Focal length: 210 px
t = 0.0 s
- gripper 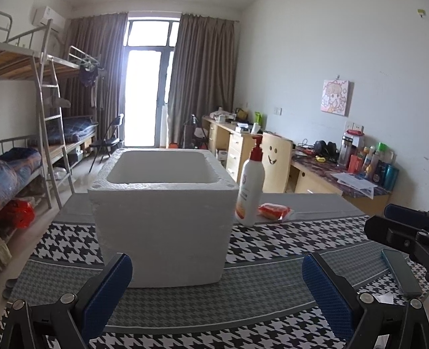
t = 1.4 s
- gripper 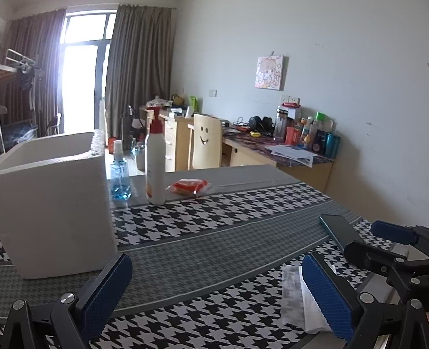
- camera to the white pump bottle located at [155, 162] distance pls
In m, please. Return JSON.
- {"answer_m": 0.39}
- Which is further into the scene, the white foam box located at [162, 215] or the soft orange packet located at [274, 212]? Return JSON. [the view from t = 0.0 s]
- {"answer": "soft orange packet"}
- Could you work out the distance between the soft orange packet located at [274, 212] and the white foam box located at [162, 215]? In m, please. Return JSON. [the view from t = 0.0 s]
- {"answer_m": 0.34}
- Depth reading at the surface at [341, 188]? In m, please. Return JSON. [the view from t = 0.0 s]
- {"answer_m": 0.80}
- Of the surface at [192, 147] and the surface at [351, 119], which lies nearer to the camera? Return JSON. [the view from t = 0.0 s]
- {"answer": "surface at [351, 119]"}
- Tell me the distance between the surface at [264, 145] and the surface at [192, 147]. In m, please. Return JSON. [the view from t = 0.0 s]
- {"answer_m": 2.08}
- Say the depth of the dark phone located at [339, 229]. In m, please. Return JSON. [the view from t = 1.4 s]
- {"answer_m": 0.37}
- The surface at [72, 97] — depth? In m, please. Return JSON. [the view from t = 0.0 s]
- {"answer_m": 2.95}
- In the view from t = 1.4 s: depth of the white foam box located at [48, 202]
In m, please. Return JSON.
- {"answer_m": 0.17}
